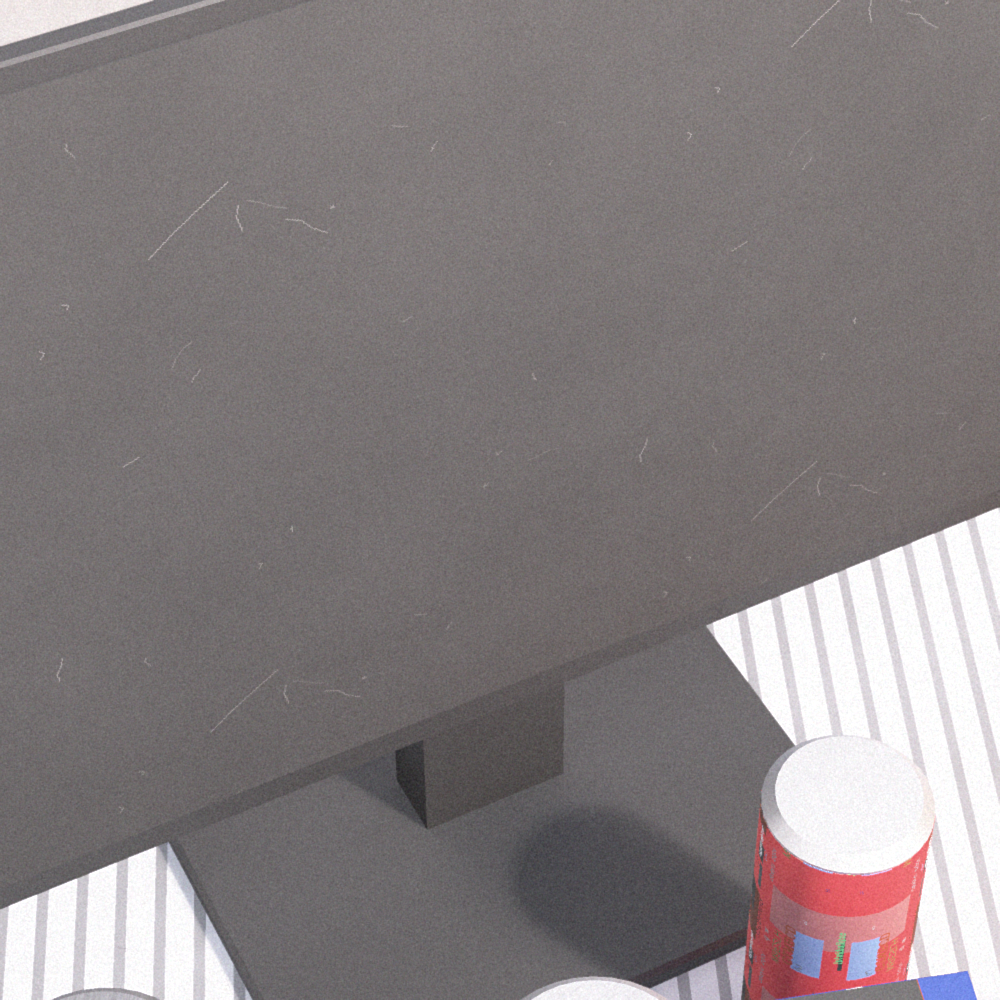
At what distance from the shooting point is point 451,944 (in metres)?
0.955

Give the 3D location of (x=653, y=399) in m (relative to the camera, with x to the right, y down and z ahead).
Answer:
(0.048, -0.032, 0.872)

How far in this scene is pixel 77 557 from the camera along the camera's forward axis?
2.614ft

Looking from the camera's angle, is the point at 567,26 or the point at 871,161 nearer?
the point at 567,26

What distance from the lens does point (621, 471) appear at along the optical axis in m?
0.889

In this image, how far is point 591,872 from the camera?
975 mm

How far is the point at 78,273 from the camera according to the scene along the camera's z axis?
2.382 feet

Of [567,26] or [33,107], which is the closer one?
[33,107]

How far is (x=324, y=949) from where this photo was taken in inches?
37.55

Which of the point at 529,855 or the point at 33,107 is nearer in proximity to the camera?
the point at 33,107

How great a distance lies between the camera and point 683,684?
3.394 ft

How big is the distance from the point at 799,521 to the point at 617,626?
0.240ft

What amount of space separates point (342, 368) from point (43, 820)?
0.603 ft

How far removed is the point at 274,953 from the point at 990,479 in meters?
0.304

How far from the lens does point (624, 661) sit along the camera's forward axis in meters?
1.042

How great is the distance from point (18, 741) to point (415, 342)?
0.173 metres

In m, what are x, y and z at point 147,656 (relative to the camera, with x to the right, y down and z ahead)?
(-0.107, 0.047, 0.840)

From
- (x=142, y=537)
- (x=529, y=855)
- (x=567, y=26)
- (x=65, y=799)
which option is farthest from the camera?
(x=529, y=855)

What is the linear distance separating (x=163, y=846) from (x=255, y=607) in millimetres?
181

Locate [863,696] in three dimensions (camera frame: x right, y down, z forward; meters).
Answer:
(0.137, 0.074, 1.043)

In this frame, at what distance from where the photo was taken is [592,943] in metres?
0.955

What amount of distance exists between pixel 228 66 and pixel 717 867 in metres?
0.391

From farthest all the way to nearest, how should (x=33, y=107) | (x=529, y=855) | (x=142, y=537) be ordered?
(x=529, y=855)
(x=142, y=537)
(x=33, y=107)
